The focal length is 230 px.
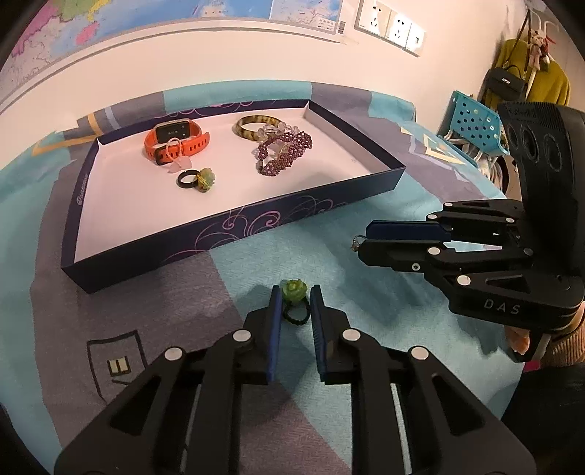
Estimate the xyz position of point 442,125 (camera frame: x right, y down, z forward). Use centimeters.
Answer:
(60.5, -45.0, 69.3)

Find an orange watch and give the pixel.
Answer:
(175, 140)

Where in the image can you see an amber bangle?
(255,126)

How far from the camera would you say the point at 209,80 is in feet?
0.873

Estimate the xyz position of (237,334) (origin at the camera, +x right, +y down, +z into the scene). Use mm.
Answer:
(-22, 38, 78)

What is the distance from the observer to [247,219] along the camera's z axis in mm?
138

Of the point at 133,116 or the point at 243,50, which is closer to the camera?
the point at 133,116

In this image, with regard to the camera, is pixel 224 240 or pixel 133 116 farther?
pixel 133 116

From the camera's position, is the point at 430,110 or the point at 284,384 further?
the point at 430,110

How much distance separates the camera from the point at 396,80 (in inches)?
17.06

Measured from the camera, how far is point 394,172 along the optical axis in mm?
196

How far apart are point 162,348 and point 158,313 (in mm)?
21

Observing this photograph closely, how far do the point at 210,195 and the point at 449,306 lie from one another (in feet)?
0.594

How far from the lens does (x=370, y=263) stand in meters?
0.139

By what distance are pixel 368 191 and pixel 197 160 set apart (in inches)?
6.57

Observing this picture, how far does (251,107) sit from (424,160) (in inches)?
10.73

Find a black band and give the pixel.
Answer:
(292, 292)

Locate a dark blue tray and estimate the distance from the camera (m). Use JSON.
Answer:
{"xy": [234, 223], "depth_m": 0.134}

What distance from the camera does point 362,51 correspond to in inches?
13.21

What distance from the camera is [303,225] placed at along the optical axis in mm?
171

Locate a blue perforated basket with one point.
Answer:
(475, 120)

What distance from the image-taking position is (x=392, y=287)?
14.7 centimetres

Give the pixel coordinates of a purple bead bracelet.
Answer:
(283, 152)
